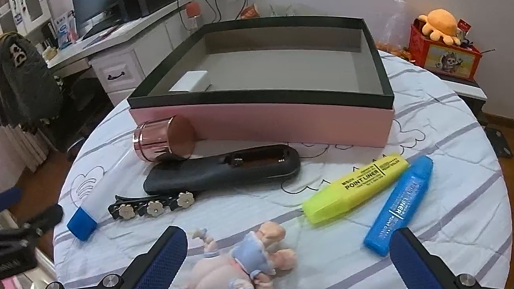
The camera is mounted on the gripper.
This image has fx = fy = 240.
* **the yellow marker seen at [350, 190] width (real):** 25mm.
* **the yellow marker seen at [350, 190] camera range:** 182mm.
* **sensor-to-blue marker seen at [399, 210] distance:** 167mm.
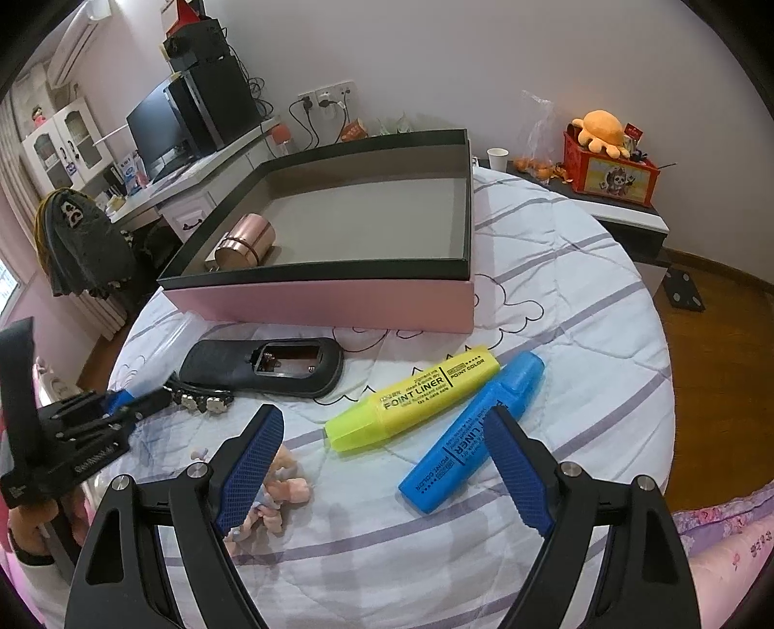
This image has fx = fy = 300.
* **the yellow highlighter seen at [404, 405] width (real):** 25mm.
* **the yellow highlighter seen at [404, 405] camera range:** 154mm.
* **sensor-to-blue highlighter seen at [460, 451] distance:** 133mm.
